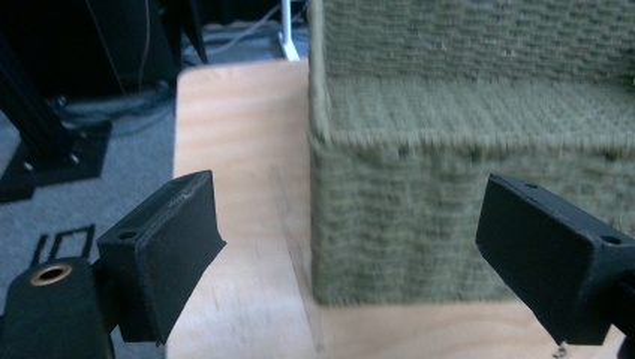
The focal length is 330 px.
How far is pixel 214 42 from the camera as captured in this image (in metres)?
1.842

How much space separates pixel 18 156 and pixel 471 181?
4.784ft

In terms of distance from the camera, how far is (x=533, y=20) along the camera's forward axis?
1.116 ft

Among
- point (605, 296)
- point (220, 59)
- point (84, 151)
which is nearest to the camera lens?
point (605, 296)

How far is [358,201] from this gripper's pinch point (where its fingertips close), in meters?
0.029

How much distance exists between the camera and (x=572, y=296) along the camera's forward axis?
66mm

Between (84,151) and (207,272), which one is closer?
(207,272)

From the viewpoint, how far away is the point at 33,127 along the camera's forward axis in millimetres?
1001

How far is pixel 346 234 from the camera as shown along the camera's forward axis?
15.4 cm

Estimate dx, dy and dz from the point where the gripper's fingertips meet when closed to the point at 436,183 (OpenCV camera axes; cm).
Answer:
(4.1, -0.6, 2.4)

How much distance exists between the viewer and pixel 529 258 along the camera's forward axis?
0.077 meters

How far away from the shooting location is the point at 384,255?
16.5 centimetres

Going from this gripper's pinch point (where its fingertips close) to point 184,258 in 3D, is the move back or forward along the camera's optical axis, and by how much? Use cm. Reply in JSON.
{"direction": "back", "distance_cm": 3.5}

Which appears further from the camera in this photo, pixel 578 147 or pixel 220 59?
pixel 220 59

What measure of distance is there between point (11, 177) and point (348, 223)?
134.1 cm

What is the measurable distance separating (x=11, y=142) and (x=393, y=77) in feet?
4.662

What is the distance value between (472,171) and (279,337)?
13.3 centimetres

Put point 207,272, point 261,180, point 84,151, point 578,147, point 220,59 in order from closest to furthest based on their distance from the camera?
point 578,147, point 207,272, point 261,180, point 84,151, point 220,59

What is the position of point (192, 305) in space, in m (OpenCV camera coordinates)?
(-0.074, 0.074, 0.191)

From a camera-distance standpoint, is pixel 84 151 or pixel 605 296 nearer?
pixel 605 296

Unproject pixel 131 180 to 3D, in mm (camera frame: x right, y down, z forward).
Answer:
(-616, 1, 1068)

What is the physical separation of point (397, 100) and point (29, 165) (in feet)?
4.145

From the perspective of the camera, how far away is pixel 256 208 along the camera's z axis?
0.244m

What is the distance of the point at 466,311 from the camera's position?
191 millimetres

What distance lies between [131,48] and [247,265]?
1304 mm

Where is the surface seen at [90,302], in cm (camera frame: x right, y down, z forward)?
(-3.8, 2.0, 5.3)

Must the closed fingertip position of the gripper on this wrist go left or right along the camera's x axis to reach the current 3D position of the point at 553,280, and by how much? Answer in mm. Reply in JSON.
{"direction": "right", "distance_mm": 42}
